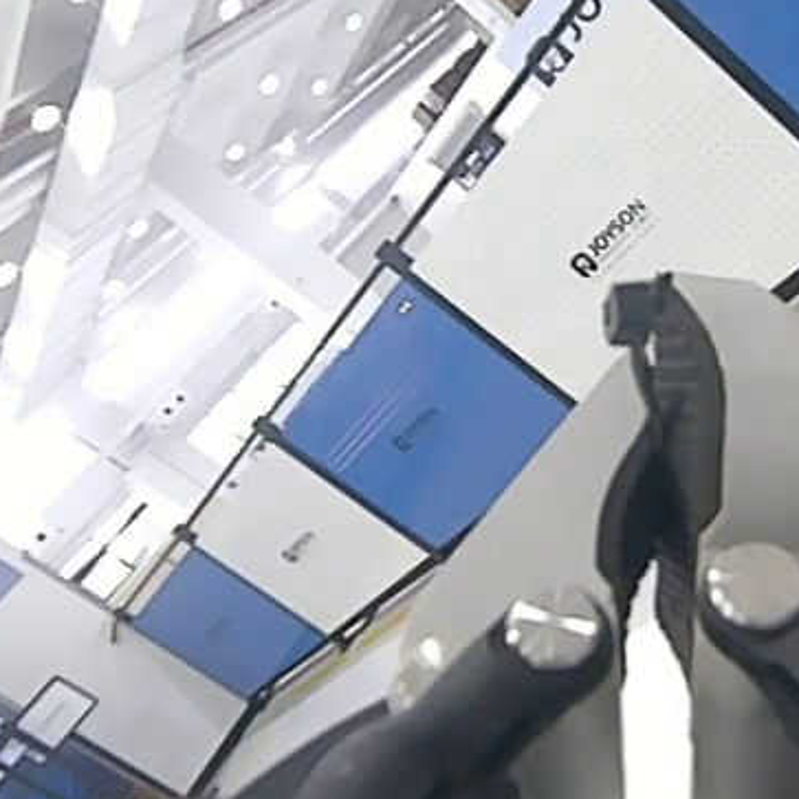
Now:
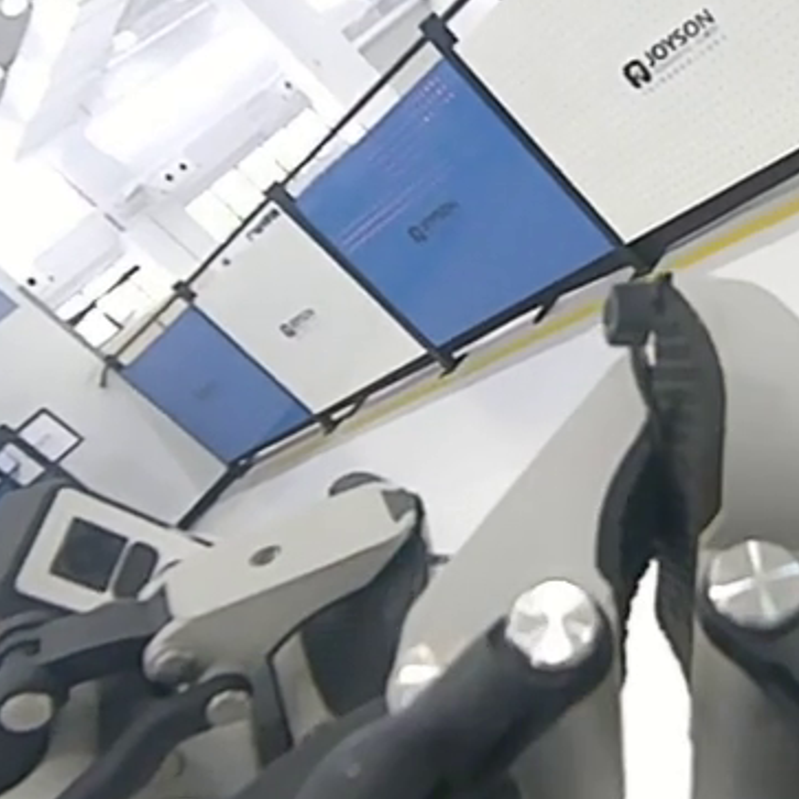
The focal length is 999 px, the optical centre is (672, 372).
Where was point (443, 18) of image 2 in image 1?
[408, 228]
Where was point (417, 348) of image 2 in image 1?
[418, 554]
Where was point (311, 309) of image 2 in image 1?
[310, 531]
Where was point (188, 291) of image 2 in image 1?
[189, 533]
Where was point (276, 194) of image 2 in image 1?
[262, 426]
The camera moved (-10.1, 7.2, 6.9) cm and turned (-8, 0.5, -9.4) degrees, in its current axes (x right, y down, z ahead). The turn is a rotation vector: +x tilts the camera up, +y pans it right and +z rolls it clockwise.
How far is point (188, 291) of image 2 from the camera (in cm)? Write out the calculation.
Match in image 1: (189, 533)
Lens distortion: too large to triangulate
Depth by eye ~ 436.0 cm
